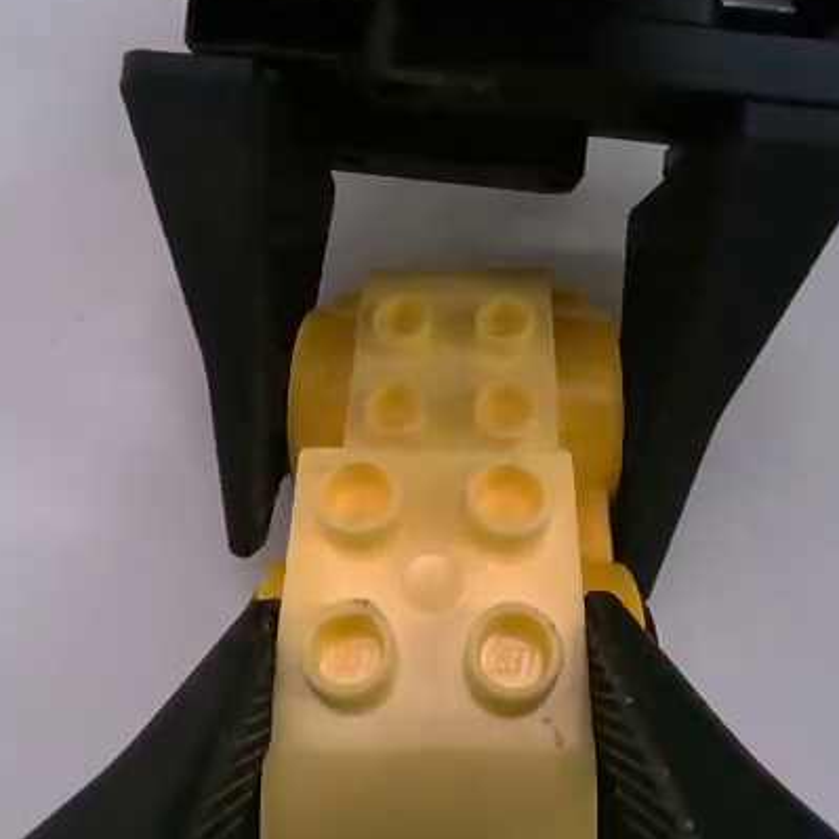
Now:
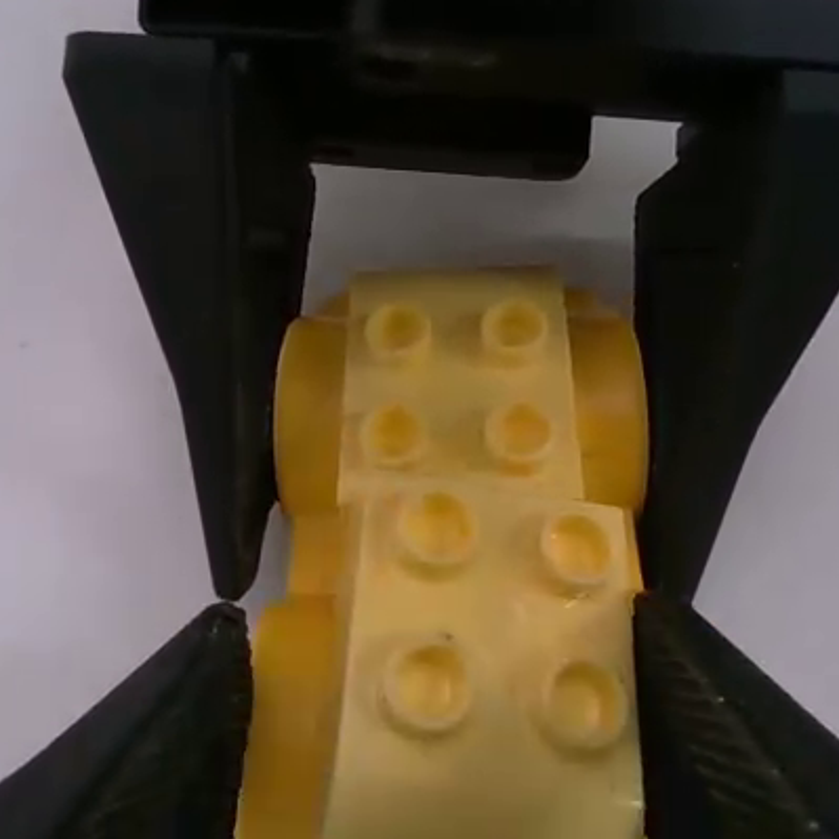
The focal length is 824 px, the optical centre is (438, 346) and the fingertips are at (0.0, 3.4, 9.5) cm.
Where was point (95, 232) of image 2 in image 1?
[133, 227]
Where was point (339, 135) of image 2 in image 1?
[359, 146]
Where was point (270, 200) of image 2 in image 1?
[292, 203]
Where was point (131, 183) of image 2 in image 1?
[174, 185]
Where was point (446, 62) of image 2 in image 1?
[453, 86]
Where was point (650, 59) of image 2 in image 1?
[633, 89]
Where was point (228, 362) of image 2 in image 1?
[249, 347]
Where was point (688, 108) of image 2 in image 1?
[671, 132]
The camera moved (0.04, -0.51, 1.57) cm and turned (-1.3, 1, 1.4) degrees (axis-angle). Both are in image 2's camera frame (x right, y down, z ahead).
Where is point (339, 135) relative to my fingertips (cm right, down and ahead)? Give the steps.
Same point in image 1: (359, 146)
Lens distortion: small
Corrected for the turn = (359, 146) rotated by (1.3, -1, -1.4) degrees = (339, 128)
Shift in y = 128 - 135 = -7 px, too small to triangulate
Depth ~ 13.4 cm
Right of the camera = (x - centre x) * depth / focal length = (339 - 438) * 13.4 / 824 = -1.6 cm
Down from the camera = (y - centre y) * depth / focal length = (135 - 346) * 13.4 / 824 = -3.4 cm
From the fingertips = (right, down, depth) - fingertips = (-1.6, -3.4, 13.4) - (0.0, 3.4, 9.5) = (-1.6, -6.8, 3.9) cm
Between the fingers? no
